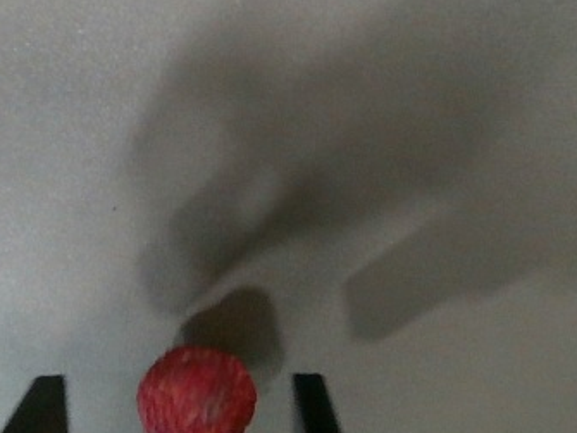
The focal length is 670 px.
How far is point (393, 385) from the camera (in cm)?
17.2
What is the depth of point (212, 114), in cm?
14.8
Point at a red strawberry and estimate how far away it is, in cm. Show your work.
Pixel: (197, 395)
Opposite edges: (143, 377), (243, 431)
Apparent size = √((243 - 143)² + (431 - 377)²) = 114 px
Physical size ≈ 2.7 cm
Depth = focal length · physical size / apparent size = 670 · 2.7 / 114 = 15.9 cm
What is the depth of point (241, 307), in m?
0.169
